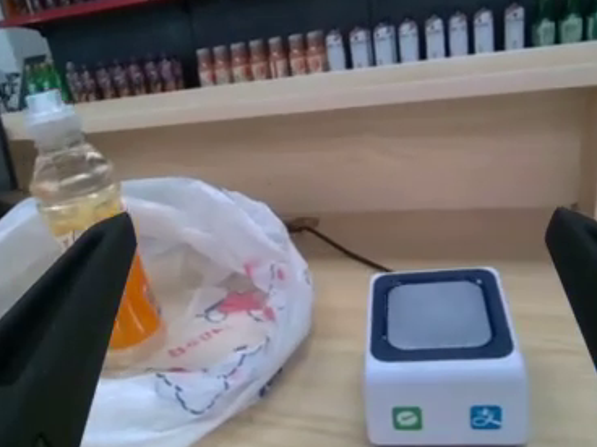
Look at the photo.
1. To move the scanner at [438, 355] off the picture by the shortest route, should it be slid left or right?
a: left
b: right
b
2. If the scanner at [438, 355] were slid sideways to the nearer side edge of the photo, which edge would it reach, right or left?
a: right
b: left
a
